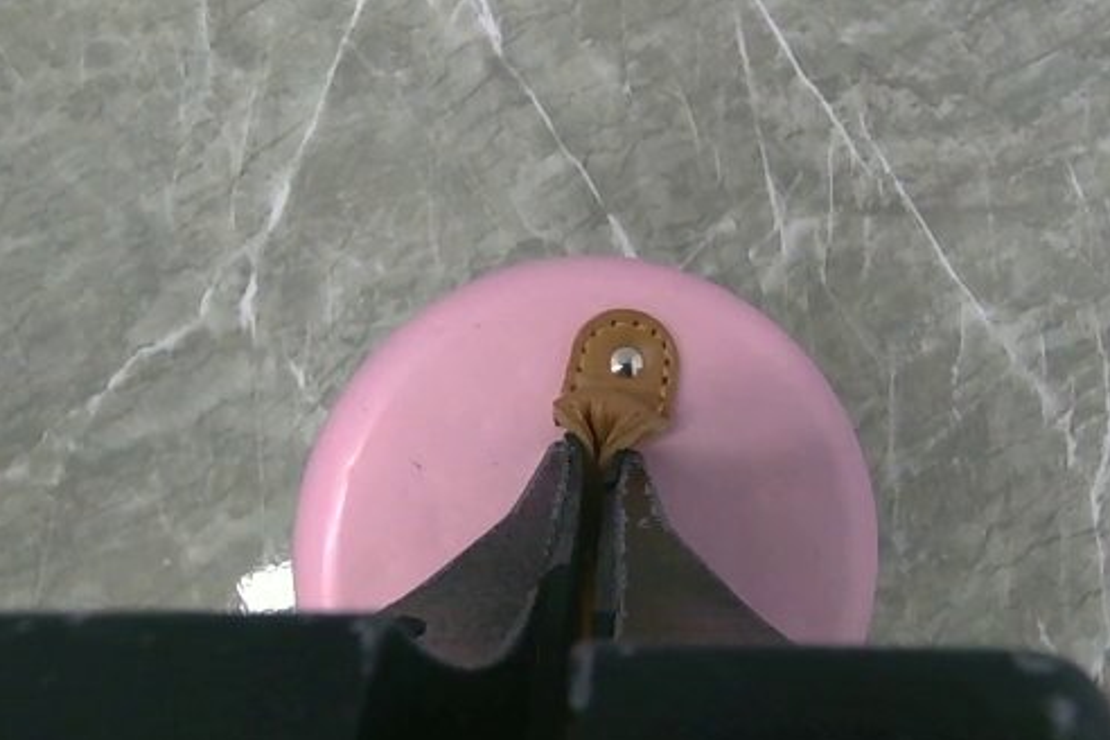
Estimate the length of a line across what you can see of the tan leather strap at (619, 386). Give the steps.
Physical size: about 1.9 cm
Opposite edges: (567, 370), (670, 403)
Size in pixels = sqrt((670 - 567)^2 + (403 - 370)^2) = 108 px
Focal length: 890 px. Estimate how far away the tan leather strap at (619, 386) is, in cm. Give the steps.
Depth = focal length * physical size / size in pixels = 890 * 1.9 / 108 = 15.7 cm
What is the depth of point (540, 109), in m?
0.346
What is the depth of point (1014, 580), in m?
0.326
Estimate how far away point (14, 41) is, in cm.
34.2
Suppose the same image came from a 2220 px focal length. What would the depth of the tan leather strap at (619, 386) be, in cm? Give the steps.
Depth = focal length * physical size / size in pixels = 2220 * 1.9 / 108 = 39.1 cm
